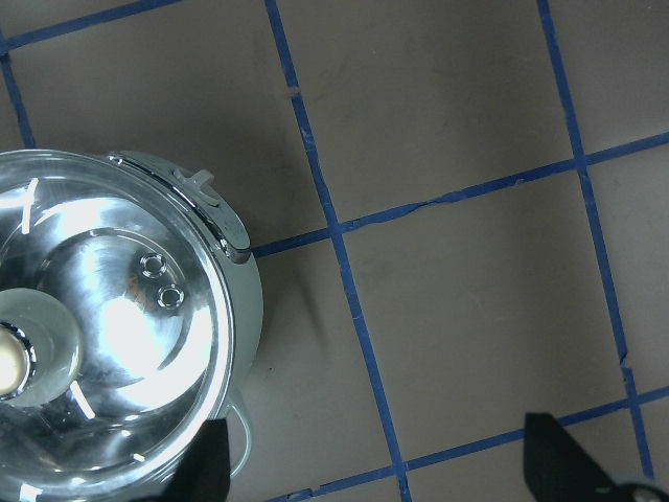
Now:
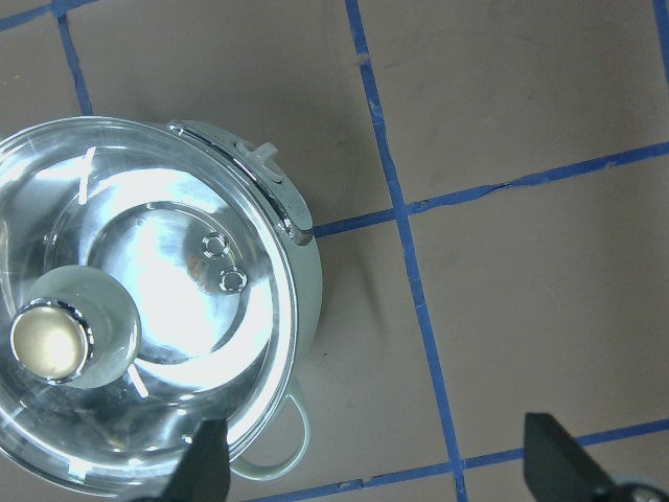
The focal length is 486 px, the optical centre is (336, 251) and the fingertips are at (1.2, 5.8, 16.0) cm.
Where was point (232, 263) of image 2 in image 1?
[174, 282]
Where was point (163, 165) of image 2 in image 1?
[104, 194]
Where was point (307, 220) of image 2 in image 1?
[244, 239]
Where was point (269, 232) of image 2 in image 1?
[204, 251]
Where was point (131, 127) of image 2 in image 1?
[70, 158]
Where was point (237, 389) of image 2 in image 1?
[183, 406]
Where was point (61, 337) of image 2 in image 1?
[3, 355]
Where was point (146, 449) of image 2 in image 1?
[89, 468]
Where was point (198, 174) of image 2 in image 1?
[136, 200]
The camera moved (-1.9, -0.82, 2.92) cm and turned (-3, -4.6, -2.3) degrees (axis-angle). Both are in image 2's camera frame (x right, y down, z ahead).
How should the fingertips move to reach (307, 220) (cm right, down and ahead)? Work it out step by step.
In image 1: (244, 239)
Lens distortion: small
Corrected for the turn = (244, 239) rotated by (3, 4.6, 2.3) degrees = (285, 211)
Parallax in x = 285 − 307 = -22 px
Pixels from centre = 285 − 336 = -51 px
Depth = (focal length × move right − pixels from centre × move ahead) ÷ parallax = (486 × (-1.9) − (-51) × 2.92) ÷ (-22) = (-923.4 − (-148.92)) ÷ (-22) = -774.48 ÷ (-22) = 35.2 cm
Right of the camera = (x − centre x) × depth ÷ focal length = (307 − 336) × 35.2 ÷ 486 = -2.1 cm
Down from the camera = (y − centre y) × depth ÷ focal length = (220 − 251) × 35.2 ÷ 486 = -2.2 cm
From the fingertips = (right, down, depth) − fingertips = (-2.1, -2.2, 35.2) − (1.2, 5.8, 16.0) = (-3.3, -8.0, 19.2) cm
Would the fingertips close on that exact spot? no
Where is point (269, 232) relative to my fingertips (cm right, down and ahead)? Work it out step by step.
In image 1: (204, 251)
Lens distortion: small
Corrected for the turn = (204, 251) rotated by (3, 4.6, 2.3) degrees = (246, 221)
Parallax in x = 246 − 269 = -23 px
Pixels from centre = 246 − 336 = -90 px
Depth = (focal length × move right − pixels from centre × move ahead) ÷ parallax = (486 × (-1.9) − (-90) × 2.92) ÷ (-23) = (-923.4 − (-262.8)) ÷ (-23) = -660.6 ÷ (-23) = 28.7 cm
Right of the camera = (x − centre x) × depth ÷ focal length = (269 − 336) × 28.7 ÷ 486 = -4.0 cm
Down from the camera = (y − centre y) × depth ÷ focal length = (232 − 251) × 28.7 ÷ 486 = -1.1 cm
From the fingertips = (right, down, depth) − fingertips = (-4.0, -1.1, 28.7) − (1.2, 5.8, 16.0) = (-5.2, -6.9, 12.7) cm
Would the fingertips close on that exact spot? no
